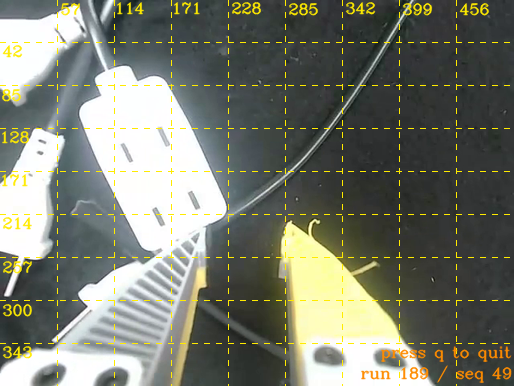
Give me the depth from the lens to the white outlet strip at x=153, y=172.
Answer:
Somewhere near 11.0 cm.
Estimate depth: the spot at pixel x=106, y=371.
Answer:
Roughly 6.6 cm.
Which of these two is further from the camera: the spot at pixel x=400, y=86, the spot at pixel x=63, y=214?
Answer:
Probably the spot at pixel x=400, y=86.
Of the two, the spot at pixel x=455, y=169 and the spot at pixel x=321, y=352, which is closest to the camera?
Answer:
The spot at pixel x=321, y=352 is nearer.
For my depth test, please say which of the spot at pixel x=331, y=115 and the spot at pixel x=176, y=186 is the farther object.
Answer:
Farther: the spot at pixel x=331, y=115
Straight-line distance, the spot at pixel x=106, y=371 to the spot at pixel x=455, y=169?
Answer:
Straight line: 15.1 cm.
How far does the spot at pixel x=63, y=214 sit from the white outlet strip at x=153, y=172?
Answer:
They're about 3.9 cm apart.
